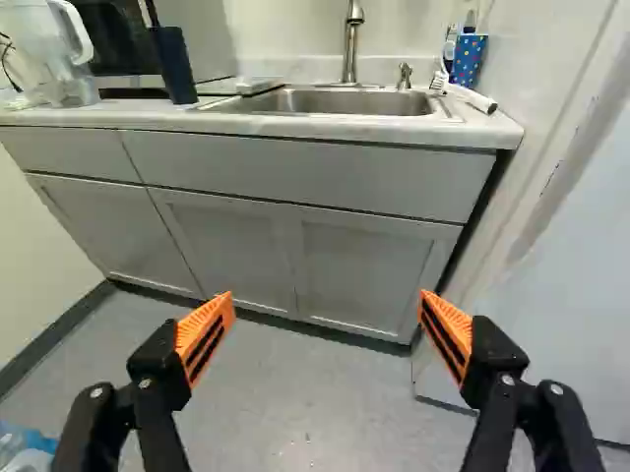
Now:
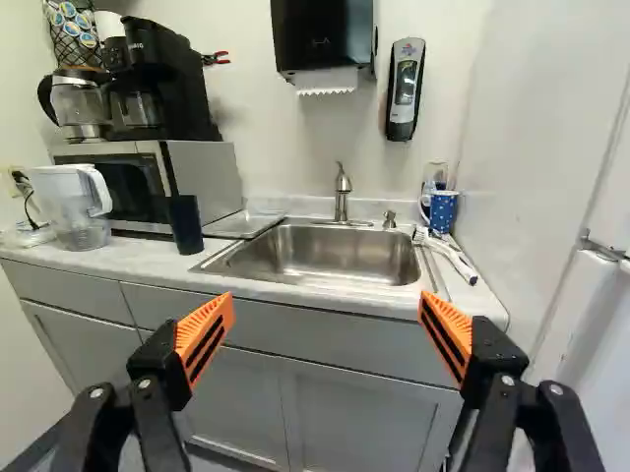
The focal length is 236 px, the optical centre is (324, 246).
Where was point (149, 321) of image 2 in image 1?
[157, 176]
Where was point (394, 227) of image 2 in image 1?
[408, 88]
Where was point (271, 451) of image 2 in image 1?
[279, 301]
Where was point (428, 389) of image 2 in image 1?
[426, 226]
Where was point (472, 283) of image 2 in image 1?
[489, 112]
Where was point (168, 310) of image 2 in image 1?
[173, 159]
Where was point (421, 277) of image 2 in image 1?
[437, 112]
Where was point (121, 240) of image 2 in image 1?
[111, 100]
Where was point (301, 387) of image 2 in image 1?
[308, 235]
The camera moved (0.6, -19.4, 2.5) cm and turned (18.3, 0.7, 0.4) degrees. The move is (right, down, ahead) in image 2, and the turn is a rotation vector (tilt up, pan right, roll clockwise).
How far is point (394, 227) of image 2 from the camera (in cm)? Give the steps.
In image 1: (408, 88)
Lens distortion: small
Corrected for the turn = (408, 88) rotated by (-18.3, -0.7, -0.4) degrees = (393, 180)
Parallax in y = 180 - 227 = -47 px
Pixels from centre = 180 - 246 = -66 px
Depth = (focal length * move down - pixels from centre * move ahead) / parallax = (236 * (-19.4) - (-66) * 2.5) / (-47) = (-4578.4 - (-165)) / (-47) = -4413.4 / (-47) = 93.9 cm
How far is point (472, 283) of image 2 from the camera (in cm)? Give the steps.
In image 1: (489, 112)
Lens distortion: small
Corrected for the turn = (489, 112) rotated by (-18.3, -0.7, -0.4) degrees = (466, 199)
Parallax in y = 199 - 283 = -84 px
Pixels from centre = 199 - 246 = -47 px
Depth = (focal length * move down - pixels from centre * move ahead) / parallax = (236 * (-19.4) - (-47) * 2.5) / (-84) = (-4578.4 - (-117.5)) / (-84) = -4460.9 / (-84) = 53.1 cm
